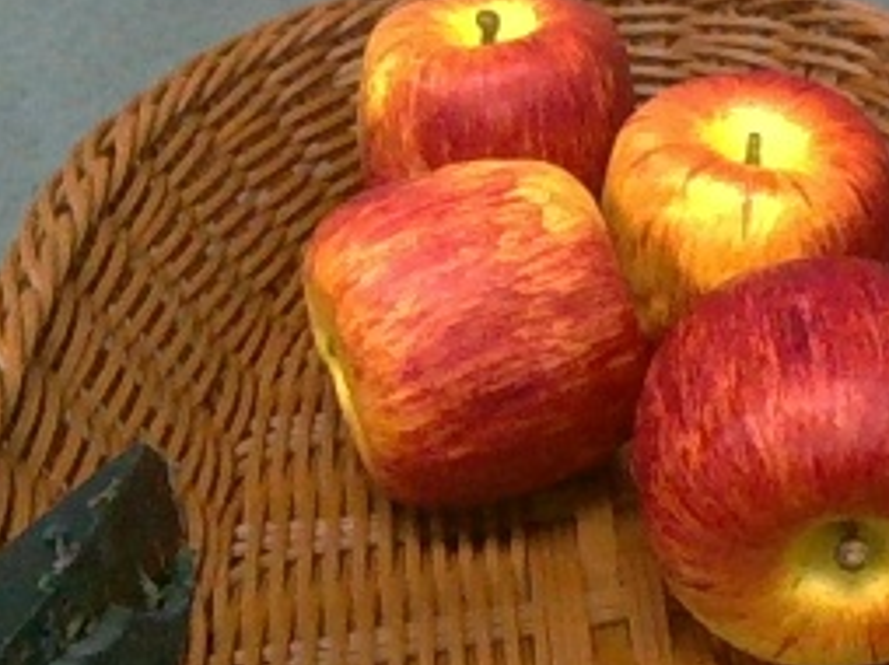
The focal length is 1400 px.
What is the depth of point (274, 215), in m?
0.357
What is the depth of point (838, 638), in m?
0.241
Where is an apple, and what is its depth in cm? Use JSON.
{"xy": [827, 460], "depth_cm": 22.2}
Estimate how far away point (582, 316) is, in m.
0.266
